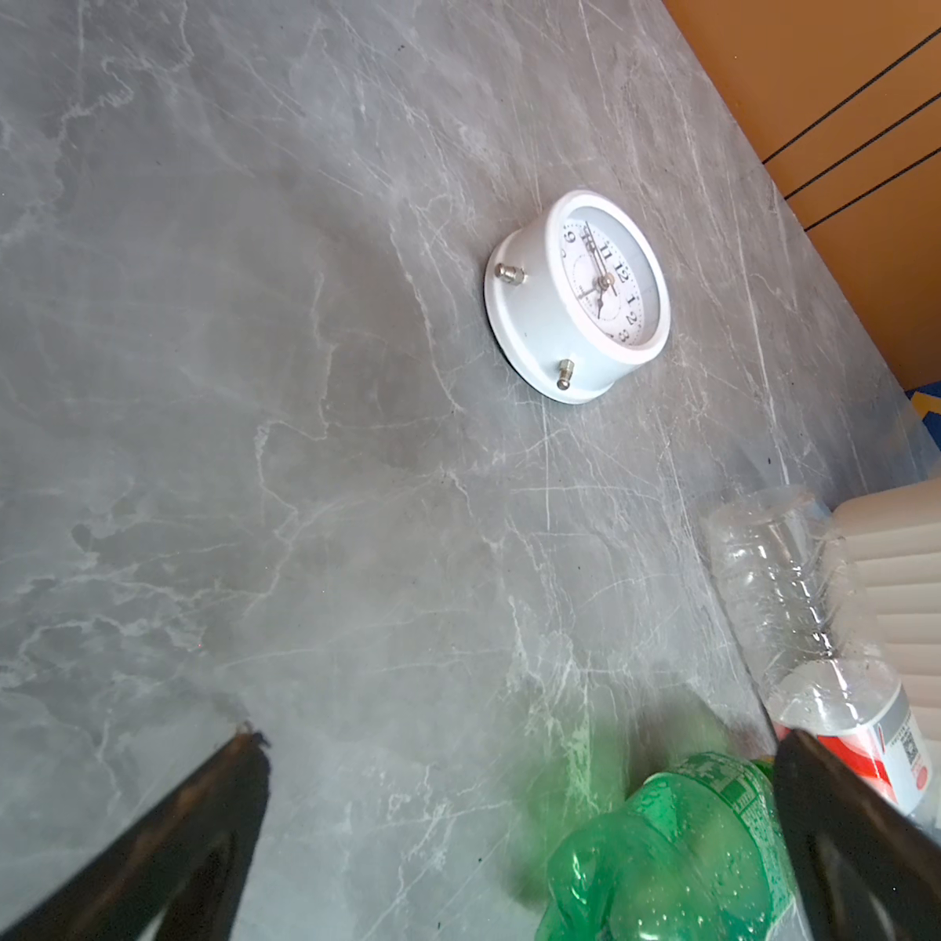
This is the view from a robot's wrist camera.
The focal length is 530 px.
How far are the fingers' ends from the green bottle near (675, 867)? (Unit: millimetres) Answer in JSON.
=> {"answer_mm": 121}
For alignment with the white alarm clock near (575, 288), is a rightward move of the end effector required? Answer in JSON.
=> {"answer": true}
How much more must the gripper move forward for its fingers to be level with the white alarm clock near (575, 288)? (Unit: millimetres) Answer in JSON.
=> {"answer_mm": 186}
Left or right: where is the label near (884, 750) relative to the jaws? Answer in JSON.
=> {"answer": "right"}
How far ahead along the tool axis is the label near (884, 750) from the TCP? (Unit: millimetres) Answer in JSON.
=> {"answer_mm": 111}
